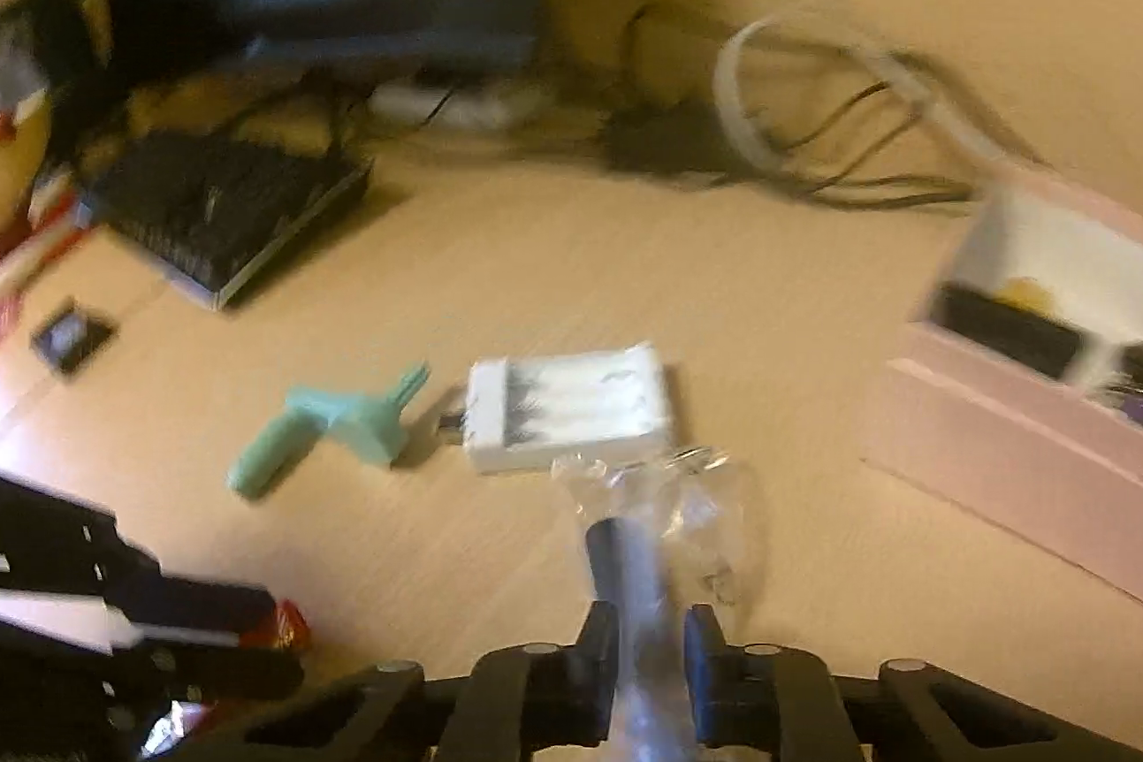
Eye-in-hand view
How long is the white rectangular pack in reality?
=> approximately 81 mm
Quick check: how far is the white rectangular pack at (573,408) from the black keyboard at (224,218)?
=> approximately 305 mm
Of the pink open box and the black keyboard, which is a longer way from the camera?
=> the black keyboard
